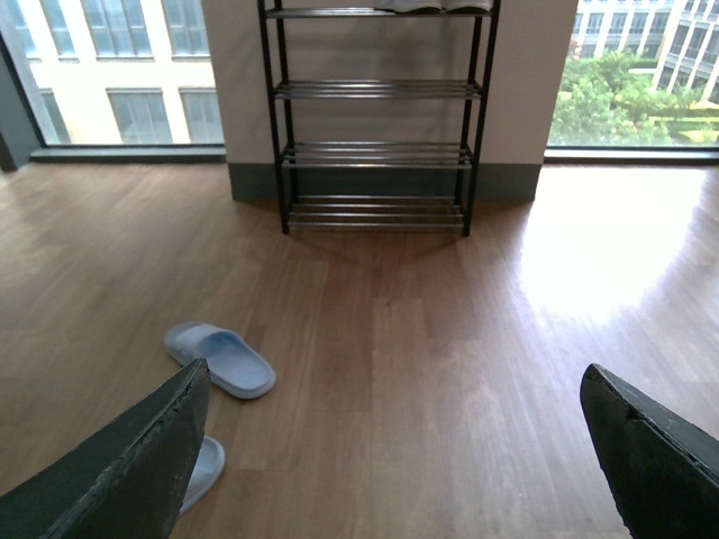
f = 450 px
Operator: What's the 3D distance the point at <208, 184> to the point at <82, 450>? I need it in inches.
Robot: Best guess: 63 inches.
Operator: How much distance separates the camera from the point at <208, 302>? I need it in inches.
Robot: That's 38 inches.
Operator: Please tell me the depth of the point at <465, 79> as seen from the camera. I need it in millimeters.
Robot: That's 1187 millimeters.
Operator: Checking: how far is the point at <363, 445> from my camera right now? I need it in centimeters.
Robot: I'd estimate 67 centimeters.
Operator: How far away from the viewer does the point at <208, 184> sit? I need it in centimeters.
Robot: 155 centimeters.
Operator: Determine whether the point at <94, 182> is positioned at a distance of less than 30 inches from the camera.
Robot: No.
